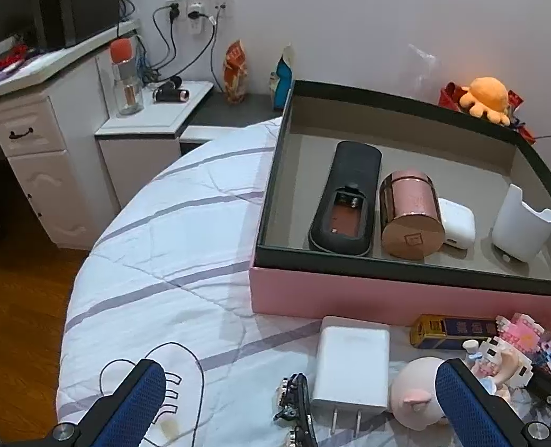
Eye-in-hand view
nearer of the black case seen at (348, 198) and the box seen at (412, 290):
the box
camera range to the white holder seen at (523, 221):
212 mm
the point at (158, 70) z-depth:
1136 mm
